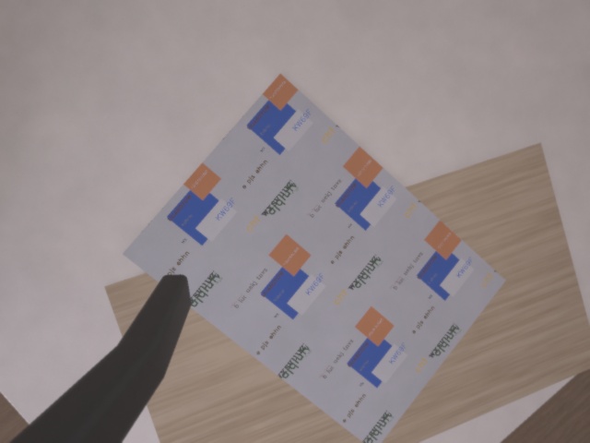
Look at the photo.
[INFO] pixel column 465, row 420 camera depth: 400 millimetres
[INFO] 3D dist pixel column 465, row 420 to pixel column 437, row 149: 267 millimetres
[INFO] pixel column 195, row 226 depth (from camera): 354 millimetres
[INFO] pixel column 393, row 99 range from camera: 380 millimetres
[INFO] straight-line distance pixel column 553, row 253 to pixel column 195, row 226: 356 millimetres
